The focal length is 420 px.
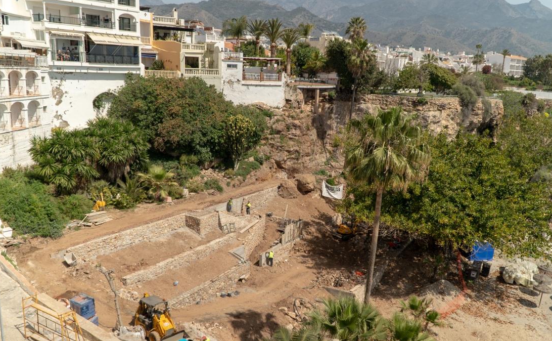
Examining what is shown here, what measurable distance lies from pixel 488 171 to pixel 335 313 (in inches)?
565

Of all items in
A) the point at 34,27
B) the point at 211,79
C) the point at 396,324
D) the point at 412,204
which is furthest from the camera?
the point at 211,79

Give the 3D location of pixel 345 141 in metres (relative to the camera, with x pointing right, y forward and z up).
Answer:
(3.16, 19.14, 1.30)

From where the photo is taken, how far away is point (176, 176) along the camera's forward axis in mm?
31502

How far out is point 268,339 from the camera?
14335 millimetres

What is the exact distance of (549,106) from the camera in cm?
6339

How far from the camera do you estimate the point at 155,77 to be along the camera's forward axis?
114ft

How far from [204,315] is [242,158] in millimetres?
19152

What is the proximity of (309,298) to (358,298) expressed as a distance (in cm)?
255

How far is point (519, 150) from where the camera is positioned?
3379 centimetres

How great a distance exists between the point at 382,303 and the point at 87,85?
2624cm

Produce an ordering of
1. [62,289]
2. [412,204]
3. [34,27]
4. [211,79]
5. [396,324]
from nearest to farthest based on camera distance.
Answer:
[396,324]
[62,289]
[412,204]
[34,27]
[211,79]

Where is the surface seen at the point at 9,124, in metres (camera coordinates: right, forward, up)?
(-16.43, 26.48, 2.83)

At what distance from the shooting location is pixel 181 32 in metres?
45.8

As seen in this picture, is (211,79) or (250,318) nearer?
(250,318)

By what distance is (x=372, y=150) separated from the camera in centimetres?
1549

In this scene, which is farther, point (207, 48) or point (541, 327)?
point (207, 48)

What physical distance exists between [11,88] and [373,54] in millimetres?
30054

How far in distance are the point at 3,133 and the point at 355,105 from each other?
103 feet

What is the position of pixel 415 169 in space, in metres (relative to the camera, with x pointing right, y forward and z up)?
(5.17, 15.59, 0.03)

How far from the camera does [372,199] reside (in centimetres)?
2390

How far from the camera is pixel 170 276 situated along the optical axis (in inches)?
867

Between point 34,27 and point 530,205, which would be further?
point 34,27
